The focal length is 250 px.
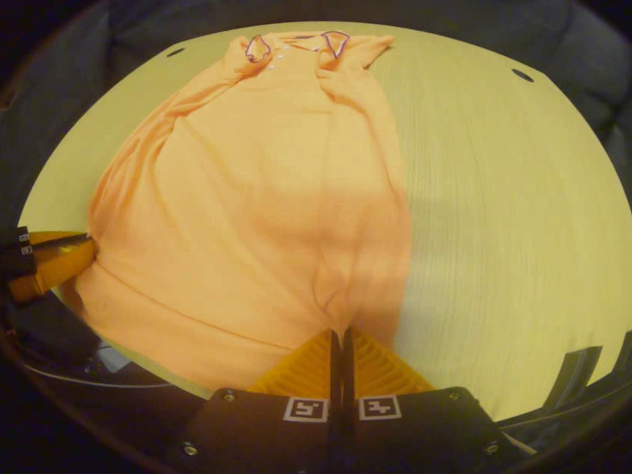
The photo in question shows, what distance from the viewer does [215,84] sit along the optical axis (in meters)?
0.228

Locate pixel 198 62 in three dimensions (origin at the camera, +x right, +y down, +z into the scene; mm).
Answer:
(-230, -354, 300)

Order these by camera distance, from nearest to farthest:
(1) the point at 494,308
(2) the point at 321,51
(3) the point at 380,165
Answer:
1. (1) the point at 494,308
2. (3) the point at 380,165
3. (2) the point at 321,51

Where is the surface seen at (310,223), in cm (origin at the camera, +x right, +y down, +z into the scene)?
(-0.4, -1.0, 15.8)

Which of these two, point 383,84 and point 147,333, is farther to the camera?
point 383,84

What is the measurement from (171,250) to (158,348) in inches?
3.36

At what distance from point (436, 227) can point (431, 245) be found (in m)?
0.016

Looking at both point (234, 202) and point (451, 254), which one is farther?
point (234, 202)

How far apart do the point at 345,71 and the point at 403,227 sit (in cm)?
22.2

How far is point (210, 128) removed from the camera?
207mm

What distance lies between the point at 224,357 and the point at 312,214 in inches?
4.83

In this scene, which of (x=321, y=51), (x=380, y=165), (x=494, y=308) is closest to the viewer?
(x=494, y=308)

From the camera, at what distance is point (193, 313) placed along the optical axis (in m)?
0.144

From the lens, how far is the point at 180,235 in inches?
6.40

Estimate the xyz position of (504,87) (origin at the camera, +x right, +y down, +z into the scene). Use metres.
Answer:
(0.285, -0.262, 0.224)

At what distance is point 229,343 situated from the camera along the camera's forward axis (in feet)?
0.448

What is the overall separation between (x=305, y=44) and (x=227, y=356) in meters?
0.458

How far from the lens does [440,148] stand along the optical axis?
0.178 meters

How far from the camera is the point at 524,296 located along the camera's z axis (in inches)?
4.91

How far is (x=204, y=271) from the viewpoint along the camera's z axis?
0.153 metres

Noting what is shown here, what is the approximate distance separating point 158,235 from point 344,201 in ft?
0.476

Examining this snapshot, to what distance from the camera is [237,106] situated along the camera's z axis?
0.218 metres

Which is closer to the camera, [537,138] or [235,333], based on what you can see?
[235,333]
